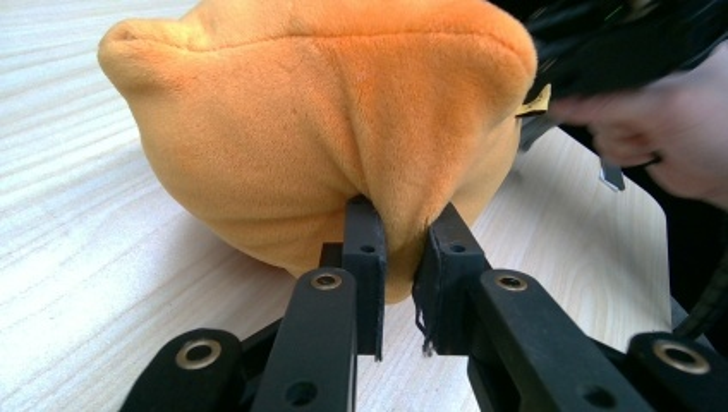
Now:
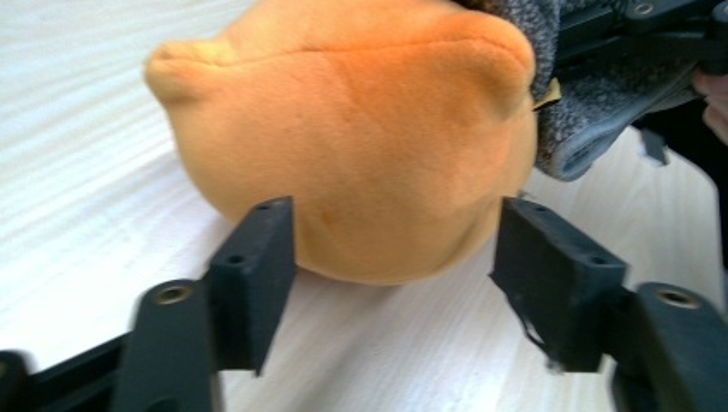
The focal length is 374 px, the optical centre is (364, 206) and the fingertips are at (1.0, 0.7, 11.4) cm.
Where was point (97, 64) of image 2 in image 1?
[49, 44]
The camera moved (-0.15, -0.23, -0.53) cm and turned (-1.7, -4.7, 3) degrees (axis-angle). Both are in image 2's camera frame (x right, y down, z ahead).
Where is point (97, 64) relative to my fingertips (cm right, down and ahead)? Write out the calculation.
In image 1: (49, 44)
Lens distortion: small
Corrected for the turn = (49, 44) rotated by (1.7, 4.7, -3) degrees = (87, 57)
Shift in x = 87 - 97 = -10 px
Pixels from centre = 87 - 364 = -277 px
Depth = (focal length * move right - pixels from centre * move ahead) / shift = (374 * (-0.15) - (-277) * (-0.53)) / (-10) = (-56.1 - 146.81) / (-10) = -202.91 / (-10) = 20.3 cm
Right of the camera: about -14.7 cm
Down from the camera: about -7.8 cm
Offset = (right, down, depth) - fingertips = (-14.7, -7.8, 20.3) - (1.0, 0.7, 11.4) = (-15.7, -8.5, 8.9) cm
Between the fingers? no
